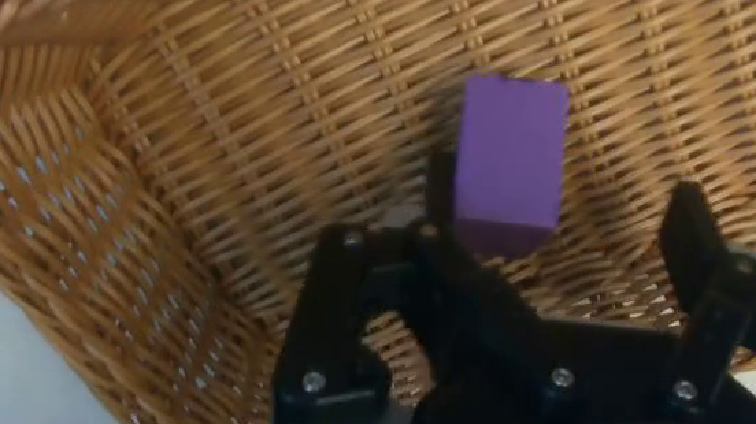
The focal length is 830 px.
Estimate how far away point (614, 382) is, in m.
0.143
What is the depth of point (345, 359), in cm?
15.5
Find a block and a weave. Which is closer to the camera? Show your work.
Block: pixel (510, 160), depth ≈ 22.7 cm
Weave: pixel (206, 182), depth ≈ 27.0 cm
Comparison: 22.7 < 27.0
Answer: block
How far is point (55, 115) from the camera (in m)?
0.247
